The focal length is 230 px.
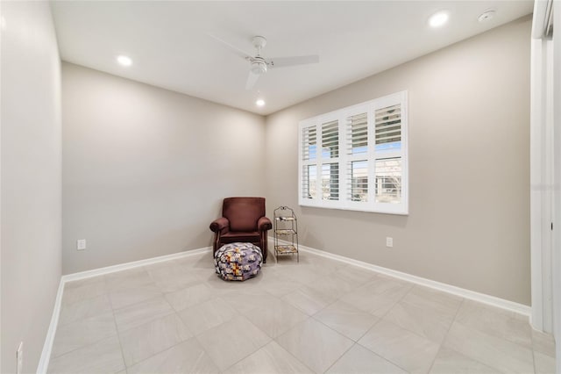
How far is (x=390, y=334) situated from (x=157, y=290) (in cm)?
241

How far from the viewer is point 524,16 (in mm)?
2125

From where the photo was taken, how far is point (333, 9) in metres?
2.04

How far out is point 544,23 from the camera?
1786mm

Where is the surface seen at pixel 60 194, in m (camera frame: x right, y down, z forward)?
(-2.59, 0.09, 2.74)

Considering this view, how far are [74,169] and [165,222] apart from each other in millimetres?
1330

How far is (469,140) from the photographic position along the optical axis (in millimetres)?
2438

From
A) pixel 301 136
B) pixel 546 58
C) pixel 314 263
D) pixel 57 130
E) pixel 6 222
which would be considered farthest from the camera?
pixel 301 136

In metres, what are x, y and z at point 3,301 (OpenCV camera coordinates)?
(-1.08, 0.45, 0.91)

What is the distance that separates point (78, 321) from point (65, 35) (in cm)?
278

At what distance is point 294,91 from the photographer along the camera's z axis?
3797 mm

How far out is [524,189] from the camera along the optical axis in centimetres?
215

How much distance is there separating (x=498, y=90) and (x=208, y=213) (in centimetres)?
414

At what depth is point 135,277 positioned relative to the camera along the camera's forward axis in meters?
2.97

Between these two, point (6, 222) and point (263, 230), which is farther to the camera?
point (263, 230)

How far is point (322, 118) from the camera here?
153 inches

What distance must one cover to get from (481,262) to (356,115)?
7.51 feet

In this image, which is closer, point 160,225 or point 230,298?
point 230,298

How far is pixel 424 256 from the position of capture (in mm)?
2762

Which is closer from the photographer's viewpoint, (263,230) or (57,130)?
(57,130)

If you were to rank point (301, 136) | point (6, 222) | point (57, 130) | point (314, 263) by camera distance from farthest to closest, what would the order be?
point (301, 136) → point (314, 263) → point (57, 130) → point (6, 222)

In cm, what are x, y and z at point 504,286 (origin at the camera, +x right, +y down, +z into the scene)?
(218, 97, 226)

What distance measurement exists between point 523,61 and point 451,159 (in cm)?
102
